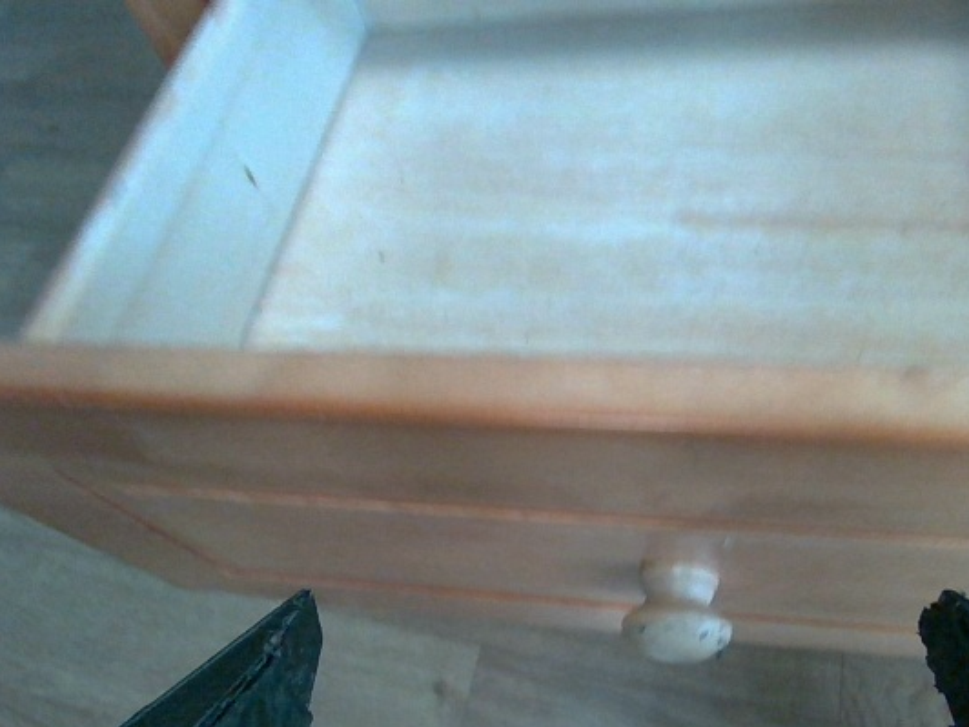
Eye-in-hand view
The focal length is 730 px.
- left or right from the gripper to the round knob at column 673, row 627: Right.
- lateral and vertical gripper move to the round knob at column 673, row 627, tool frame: Right 0.8 inches, then down 1.8 inches.
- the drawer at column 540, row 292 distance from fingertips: 7.4 inches.
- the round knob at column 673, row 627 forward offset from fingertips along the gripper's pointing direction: 1.8 inches.
